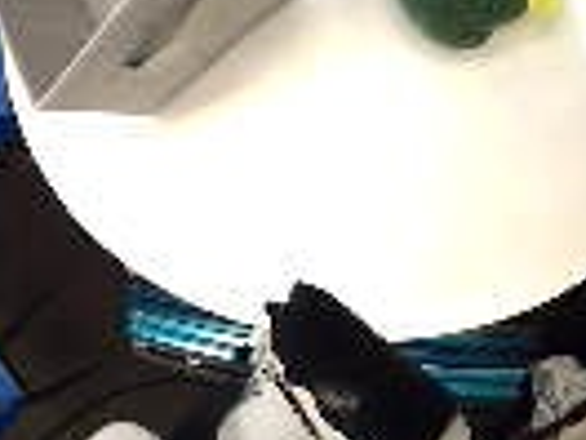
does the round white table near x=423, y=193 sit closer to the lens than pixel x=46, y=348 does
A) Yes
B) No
A
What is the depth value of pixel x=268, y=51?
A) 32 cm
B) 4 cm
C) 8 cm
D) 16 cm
A
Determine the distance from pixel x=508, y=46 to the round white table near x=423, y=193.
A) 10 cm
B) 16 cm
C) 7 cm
B
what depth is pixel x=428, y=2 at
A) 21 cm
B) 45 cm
A
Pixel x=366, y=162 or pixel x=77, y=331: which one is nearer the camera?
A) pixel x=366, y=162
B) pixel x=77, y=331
A
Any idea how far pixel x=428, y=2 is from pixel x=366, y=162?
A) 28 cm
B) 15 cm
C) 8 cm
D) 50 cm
B
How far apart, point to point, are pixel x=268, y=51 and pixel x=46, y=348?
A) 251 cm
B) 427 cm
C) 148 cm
A
